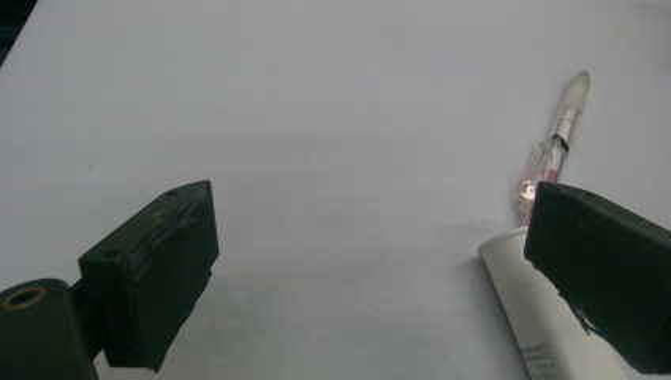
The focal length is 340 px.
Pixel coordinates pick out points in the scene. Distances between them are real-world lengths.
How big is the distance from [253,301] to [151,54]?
5.60 inches

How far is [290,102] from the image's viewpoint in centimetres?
17.3

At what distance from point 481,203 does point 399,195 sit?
0.039 meters

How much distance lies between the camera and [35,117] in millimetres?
144

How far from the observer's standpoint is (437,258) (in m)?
0.136

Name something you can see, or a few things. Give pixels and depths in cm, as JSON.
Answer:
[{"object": "tube", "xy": [538, 333], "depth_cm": 10.7}]

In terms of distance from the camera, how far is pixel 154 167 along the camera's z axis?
0.139m

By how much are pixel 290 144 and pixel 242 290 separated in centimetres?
6.9

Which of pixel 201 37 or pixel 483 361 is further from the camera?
pixel 201 37

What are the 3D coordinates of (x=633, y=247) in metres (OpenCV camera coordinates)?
(0.056, 0.011, 0.064)

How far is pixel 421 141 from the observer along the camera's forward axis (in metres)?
0.172

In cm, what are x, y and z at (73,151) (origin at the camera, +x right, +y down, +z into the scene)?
(-10.6, -1.6, 13.7)

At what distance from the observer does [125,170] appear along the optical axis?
5.36 inches

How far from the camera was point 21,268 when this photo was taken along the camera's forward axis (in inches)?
4.31

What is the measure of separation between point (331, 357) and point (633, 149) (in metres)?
0.207

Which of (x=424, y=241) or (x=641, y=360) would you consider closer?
(x=641, y=360)

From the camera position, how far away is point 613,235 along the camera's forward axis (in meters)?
0.068

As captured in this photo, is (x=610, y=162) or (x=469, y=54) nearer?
(x=610, y=162)
